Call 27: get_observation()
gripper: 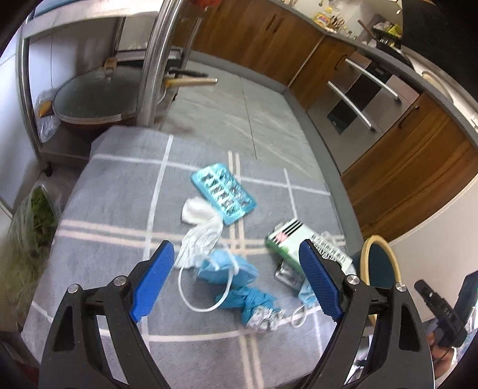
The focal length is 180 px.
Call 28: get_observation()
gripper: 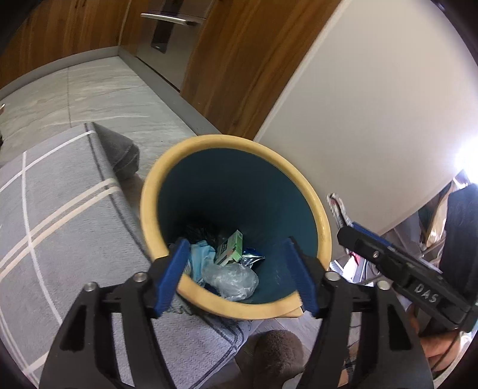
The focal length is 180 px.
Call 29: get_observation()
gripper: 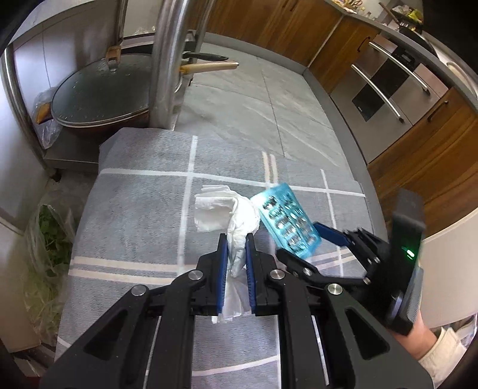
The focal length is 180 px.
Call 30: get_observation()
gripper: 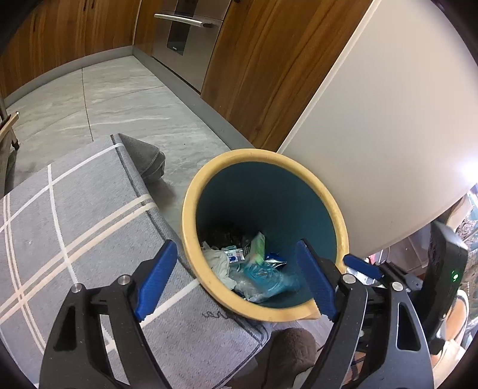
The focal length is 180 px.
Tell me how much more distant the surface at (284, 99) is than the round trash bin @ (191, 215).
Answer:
21.3 cm
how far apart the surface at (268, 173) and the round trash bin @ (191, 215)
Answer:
17.2 cm
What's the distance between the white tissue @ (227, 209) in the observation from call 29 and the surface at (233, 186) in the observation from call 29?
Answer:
10.8 cm
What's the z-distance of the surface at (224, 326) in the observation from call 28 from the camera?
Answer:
15.7 cm
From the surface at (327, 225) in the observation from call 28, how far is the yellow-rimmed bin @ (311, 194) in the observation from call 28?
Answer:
5.8 cm
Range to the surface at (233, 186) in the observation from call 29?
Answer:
24.8 cm
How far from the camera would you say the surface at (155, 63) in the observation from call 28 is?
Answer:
64.1 cm
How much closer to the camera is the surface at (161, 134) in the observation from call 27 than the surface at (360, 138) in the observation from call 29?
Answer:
45.4 cm
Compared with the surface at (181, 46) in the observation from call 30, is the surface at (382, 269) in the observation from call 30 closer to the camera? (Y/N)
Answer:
Y
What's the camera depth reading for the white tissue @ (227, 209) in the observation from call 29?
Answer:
14.3 cm
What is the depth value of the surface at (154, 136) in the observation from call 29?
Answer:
23.7 cm
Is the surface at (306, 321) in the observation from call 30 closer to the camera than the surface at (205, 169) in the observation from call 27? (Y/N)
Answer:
N
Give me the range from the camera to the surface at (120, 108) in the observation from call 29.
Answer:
25.1 cm
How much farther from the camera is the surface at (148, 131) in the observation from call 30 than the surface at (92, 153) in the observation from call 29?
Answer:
29.4 cm
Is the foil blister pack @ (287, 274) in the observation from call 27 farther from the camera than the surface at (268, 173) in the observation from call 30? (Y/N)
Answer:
N
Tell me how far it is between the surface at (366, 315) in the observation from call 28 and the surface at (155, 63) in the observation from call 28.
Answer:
100.4 cm
